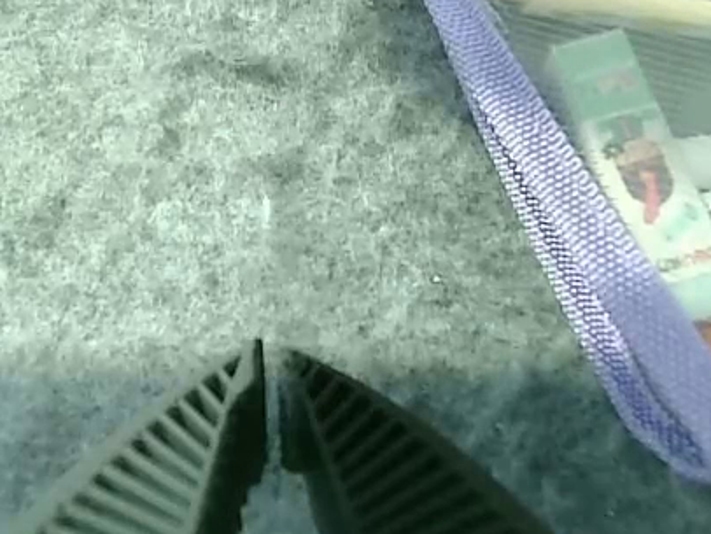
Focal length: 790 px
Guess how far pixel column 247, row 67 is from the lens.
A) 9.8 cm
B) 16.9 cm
B
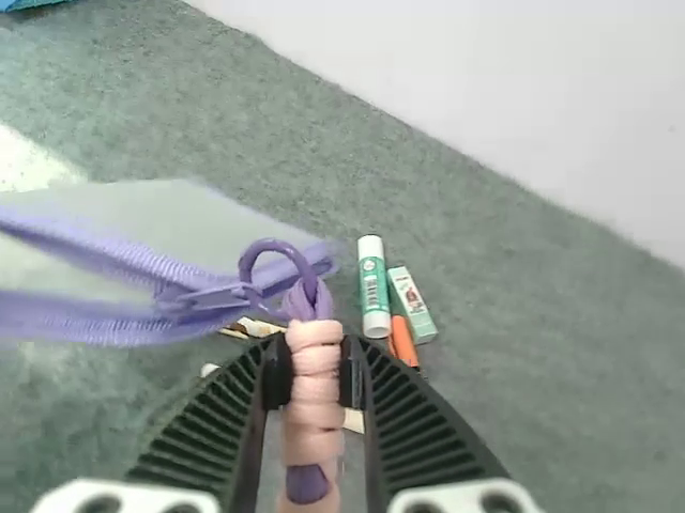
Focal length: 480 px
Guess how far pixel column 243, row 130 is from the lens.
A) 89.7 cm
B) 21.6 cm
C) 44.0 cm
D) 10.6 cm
C
